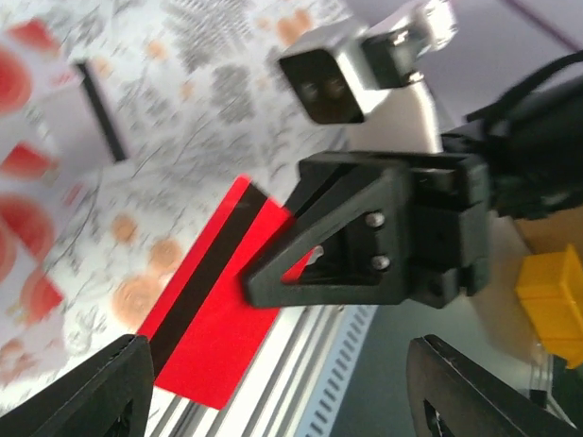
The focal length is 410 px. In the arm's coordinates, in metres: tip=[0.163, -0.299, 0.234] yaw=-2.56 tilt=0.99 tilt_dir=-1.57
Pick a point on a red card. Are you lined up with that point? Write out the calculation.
Red card: at (203, 328)
Where the gripper would land if it went straight down: (58, 354)
Offset right in the image ≈ 0.019 m
Offset up in the image ≈ 0.010 m
Image right, in the arm's axes = (cos(yaw), sin(yaw)) = (cos(-2.56), sin(-2.56)) = (-0.836, -0.549)
Image up, in the arm's axes = (-sin(yaw), cos(yaw)) = (0.549, -0.836)
Move = offset right × image right + offset up × image up = 0.019 × (-0.836, -0.549) + 0.010 × (0.549, -0.836) = (-0.010, -0.019) m
New position = tip + move = (0.163, -0.299) + (-0.010, -0.019) = (0.153, -0.318) m
Length of the move = √((-0.010)² + (-0.019)²) = 0.021 m
Lined up (within 0.02 m)? 0.021 ≥ 0.02, so no
